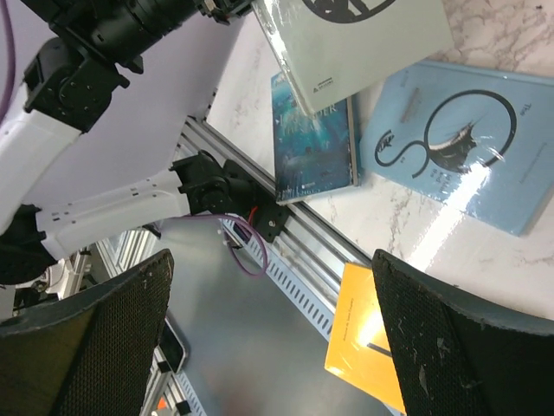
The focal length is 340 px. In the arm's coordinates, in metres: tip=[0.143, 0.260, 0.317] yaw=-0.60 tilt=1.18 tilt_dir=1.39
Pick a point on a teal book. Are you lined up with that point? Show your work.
Teal book: pixel (316, 155)
Spot straight below the gripper: (474, 254)
Offset right in the picture ~ -0.182 m
Offset up in the picture ~ 0.142 m
Picture right, in the arm's axes = (cos(yaw), sin(yaw)) = (cos(-0.60), sin(-0.60)) = (0.825, -0.565)
Picture up, in the arm's axes = (-sin(yaw), cos(yaw)) = (0.565, 0.825)
Move = offset right * picture right + offset up * picture up = -0.182 * (0.825, -0.565) + 0.142 * (0.565, 0.825) = (-0.070, 0.220) m
Target = tip + move = (0.143, 0.260) + (-0.070, 0.220) = (0.073, 0.480) m
Length of the move = sqrt((-0.070)**2 + 0.220**2) = 0.231 m
Lined up (within 0.02 m)? 0.231 >= 0.02, so no
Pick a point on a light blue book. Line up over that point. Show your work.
Light blue book: pixel (462, 134)
Spot straight below the gripper: (474, 254)
Offset right in the picture ~ 0.003 m
Offset up in the picture ~ 0.130 m
Picture right, in the arm's axes = (cos(yaw), sin(yaw)) = (cos(-0.60), sin(-0.60)) = (0.825, -0.565)
Picture up, in the arm's axes = (-sin(yaw), cos(yaw)) = (0.565, 0.825)
Move = offset right * picture right + offset up * picture up = 0.003 * (0.825, -0.565) + 0.130 * (0.565, 0.825) = (0.076, 0.106) m
Target = tip + move = (0.143, 0.260) + (0.076, 0.106) = (0.219, 0.366) m
Length of the move = sqrt(0.076**2 + 0.106**2) = 0.130 m
Already lined up (within 0.02 m)? 0.130 >= 0.02, so no
